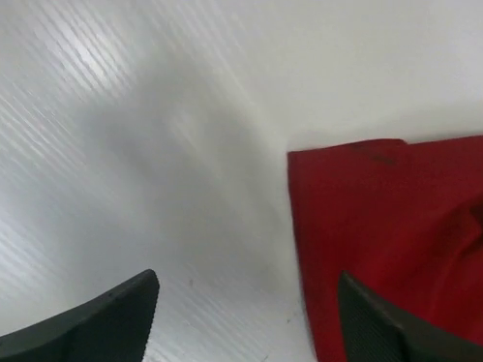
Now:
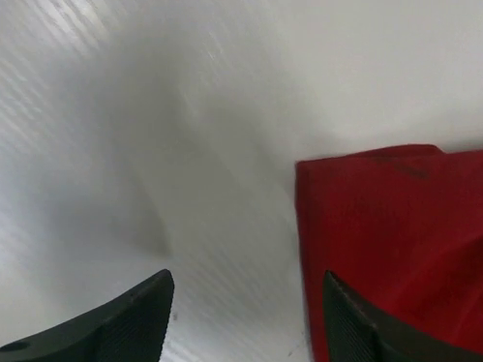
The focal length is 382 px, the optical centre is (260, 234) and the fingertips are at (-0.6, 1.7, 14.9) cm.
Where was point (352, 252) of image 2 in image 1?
[337, 227]
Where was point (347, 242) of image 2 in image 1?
[331, 219]
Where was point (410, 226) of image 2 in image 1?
[384, 206]
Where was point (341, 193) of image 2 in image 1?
[324, 177]
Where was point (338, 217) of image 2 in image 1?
[323, 197]
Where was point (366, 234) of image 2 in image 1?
[347, 212]
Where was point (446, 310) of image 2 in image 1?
[421, 280]
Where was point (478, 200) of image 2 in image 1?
[440, 183]
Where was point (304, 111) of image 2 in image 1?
[292, 112]
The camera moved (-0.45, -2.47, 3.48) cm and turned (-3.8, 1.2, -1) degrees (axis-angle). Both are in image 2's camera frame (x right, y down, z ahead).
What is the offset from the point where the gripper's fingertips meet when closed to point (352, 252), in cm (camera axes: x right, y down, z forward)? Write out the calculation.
Same point in image 1: (337, 227)
Lens distortion: small
With the camera's turn undone = (337, 227) rotated by (3.8, -1.2, 1) degrees = (329, 203)
Parallax in y = 203 − 252 = -49 px
Pixels from centre = 203 − 234 = -31 px
Depth = (focal length × move down − pixels from centre × move ahead) / parallax = (382 × (-2.47) − (-31) × 3.48) / (-49) = (-943.54 − (-107.88)) / (-49) = -835.66 / (-49) = 17.1 cm
Right of the camera = (x − centre x) × depth / focal length = (352 − 260) × 17.1 / 382 = 4.1 cm
Down from the camera = (y − centre y) × depth / focal length = (252 − 234) × 17.1 / 382 = 0.8 cm
Offset = (right, down, depth) − fingertips = (4.1, 0.8, 17.1) − (-0.6, 1.7, 14.9) = (4.7, -0.9, 2.2) cm
Would the fingertips close on that exact spot? no
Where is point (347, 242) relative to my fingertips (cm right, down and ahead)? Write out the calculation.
Same point in image 1: (331, 219)
Lens distortion: small
With the camera's turn undone = (331, 219) rotated by (3.8, -1.2, 1) degrees = (324, 195)
Parallax in y = 195 − 242 = -47 px
Pixels from centre = 195 − 234 = -39 px
Depth = (focal length × move down − pixels from centre × move ahead) / parallax = (382 × (-2.47) − (-39) × 3.48) / (-47) = (-943.54 − (-135.72)) / (-47) = -807.82 / (-47) = 17.2 cm
Right of the camera = (x − centre x) × depth / focal length = (347 − 260) × 17.2 / 382 = 3.9 cm
Down from the camera = (y − centre y) × depth / focal length = (242 − 234) × 17.2 / 382 = 0.4 cm
Offset = (right, down, depth) − fingertips = (3.9, 0.4, 17.2) − (-0.6, 1.7, 14.9) = (4.5, -1.3, 2.3) cm
Would the fingertips close on that exact spot? no
